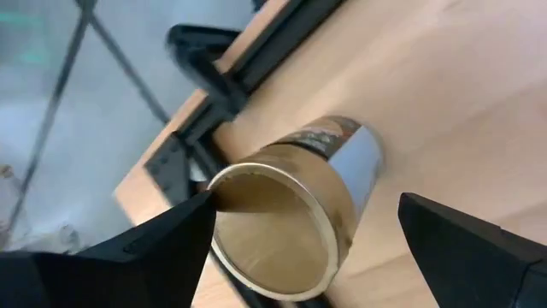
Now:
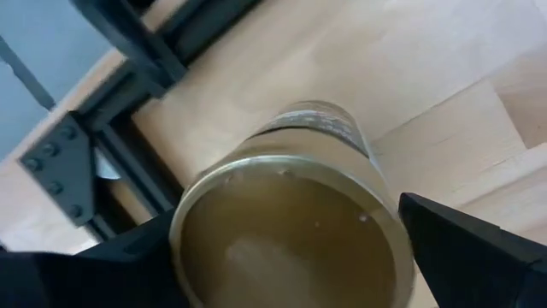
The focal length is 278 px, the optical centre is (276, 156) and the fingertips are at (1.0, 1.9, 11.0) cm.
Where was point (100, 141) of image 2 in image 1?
[192, 153]
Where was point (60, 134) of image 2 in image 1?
[167, 148]
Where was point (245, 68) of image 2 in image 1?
[295, 93]
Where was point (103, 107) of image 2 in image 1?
[194, 128]
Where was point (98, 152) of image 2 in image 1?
[191, 161]
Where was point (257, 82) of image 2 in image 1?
[305, 103]
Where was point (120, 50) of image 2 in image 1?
[203, 89]
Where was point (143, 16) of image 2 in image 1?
[219, 60]
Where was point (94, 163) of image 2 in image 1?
[188, 170]
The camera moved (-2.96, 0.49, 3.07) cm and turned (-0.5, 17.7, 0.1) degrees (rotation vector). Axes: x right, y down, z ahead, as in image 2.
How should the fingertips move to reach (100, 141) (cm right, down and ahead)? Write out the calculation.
Same point in image 1: (192, 153)
Lens distortion: small, but the parallax is too slight for a reliable depth
Depth by eye ~ 17.5 cm
Right of the camera = (x - centre x) * depth / focal length = (100 - 276) * 17.5 / 278 = -11.1 cm
Down from the camera = (y - centre y) * depth / focal length = (141 - 156) * 17.5 / 278 = -0.9 cm
From the fingertips = (right, down, depth) - fingertips = (-11.1, -0.9, 17.5) - (1.0, 1.9, 11.0) = (-12.1, -2.8, 6.5) cm
Would the fingertips close on that exact spot? no
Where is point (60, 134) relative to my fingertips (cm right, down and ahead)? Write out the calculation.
Same point in image 1: (167, 148)
Lens distortion: small, but the parallax is too slight for a reliable depth
Depth by eye ~ 17.4 cm
Right of the camera ~ -13.7 cm
Down from the camera ~ -1.4 cm
From the fingertips = (right, down, depth) - fingertips = (-13.7, -1.4, 17.4) - (1.0, 1.9, 11.0) = (-14.7, -3.3, 6.4) cm
Would the fingertips close on that exact spot? no
